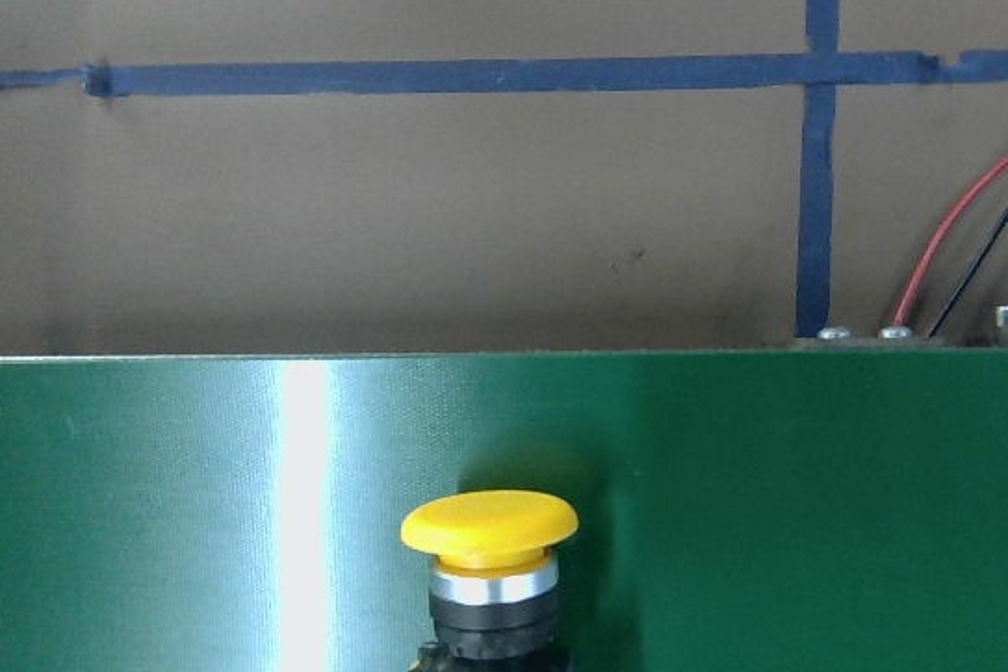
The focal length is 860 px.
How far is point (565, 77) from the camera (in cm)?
27.5
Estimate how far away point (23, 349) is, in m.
0.296
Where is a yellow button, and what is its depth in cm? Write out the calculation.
Pixel: (479, 529)
Edges: (401, 531), (574, 531)
Apparent size = 574 - 401 = 173 px
Real size ≈ 3.9 cm
Distance = focal length * real size / apparent size = 860 * 3.9 / 173 = 19.4 cm
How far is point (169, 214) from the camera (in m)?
0.289
